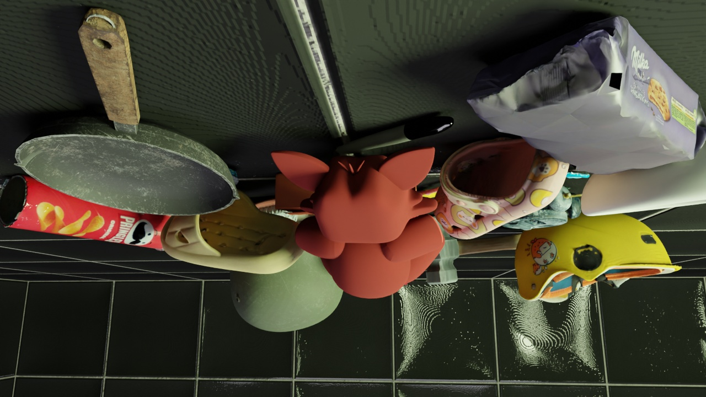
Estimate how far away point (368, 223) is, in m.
0.47
